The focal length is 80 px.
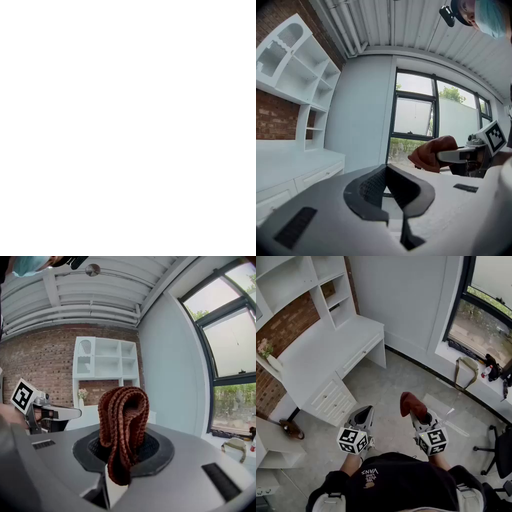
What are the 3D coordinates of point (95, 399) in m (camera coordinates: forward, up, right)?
(1.265, -0.283, -0.573)

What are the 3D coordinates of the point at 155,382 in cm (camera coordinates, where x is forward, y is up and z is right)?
(134.5, 3.2, 50.0)

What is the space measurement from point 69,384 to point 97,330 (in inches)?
49.99

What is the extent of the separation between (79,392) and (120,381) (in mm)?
669

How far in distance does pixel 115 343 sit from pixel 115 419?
1419 mm

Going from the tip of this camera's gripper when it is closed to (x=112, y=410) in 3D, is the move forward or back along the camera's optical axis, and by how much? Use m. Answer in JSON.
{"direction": "back", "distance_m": 0.041}

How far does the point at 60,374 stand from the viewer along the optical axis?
41.45 inches

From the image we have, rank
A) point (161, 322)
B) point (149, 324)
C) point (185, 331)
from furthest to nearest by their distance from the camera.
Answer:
point (149, 324), point (161, 322), point (185, 331)

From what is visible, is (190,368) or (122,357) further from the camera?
(122,357)

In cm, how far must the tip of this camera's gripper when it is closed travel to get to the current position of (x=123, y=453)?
5.4

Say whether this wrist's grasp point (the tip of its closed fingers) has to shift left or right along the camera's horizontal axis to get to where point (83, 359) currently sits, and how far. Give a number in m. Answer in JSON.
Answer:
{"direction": "left", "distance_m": 0.618}

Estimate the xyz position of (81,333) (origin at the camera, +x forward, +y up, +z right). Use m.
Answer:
(1.231, 1.058, -0.963)

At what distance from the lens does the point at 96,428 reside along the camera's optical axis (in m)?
0.077

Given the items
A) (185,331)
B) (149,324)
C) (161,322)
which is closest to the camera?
(185,331)

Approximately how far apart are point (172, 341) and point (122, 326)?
51.31 inches

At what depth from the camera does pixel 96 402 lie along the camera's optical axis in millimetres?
1267

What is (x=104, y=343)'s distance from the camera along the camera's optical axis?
119.9 centimetres

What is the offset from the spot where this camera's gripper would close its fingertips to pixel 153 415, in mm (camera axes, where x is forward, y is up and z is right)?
(778, -345, 335)

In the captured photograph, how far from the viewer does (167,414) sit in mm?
1069

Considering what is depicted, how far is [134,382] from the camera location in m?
1.389

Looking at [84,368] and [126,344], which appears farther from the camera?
[126,344]

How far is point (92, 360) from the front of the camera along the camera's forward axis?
38.78 inches

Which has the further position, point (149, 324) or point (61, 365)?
point (149, 324)

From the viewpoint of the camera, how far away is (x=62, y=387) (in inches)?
41.54

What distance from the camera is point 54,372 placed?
3.322 feet

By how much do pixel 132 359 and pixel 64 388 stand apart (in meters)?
1.292

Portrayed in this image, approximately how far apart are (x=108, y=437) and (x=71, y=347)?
1.700 m
